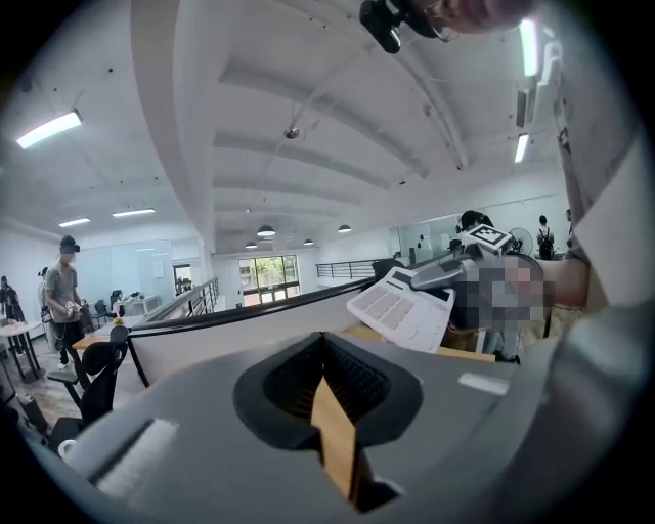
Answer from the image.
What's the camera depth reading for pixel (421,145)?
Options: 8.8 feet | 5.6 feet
8.8 feet
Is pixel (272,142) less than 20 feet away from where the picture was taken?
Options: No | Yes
Yes
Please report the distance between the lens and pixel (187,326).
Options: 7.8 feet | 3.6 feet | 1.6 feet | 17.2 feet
1.6 feet
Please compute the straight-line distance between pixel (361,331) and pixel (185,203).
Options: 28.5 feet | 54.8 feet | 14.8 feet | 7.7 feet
7.7 feet
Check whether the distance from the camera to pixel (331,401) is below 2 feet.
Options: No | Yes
Yes
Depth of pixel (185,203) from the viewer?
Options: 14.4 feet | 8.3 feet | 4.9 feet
4.9 feet
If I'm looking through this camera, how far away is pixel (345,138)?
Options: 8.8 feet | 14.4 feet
8.8 feet
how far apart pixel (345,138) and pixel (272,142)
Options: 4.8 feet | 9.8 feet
4.8 feet
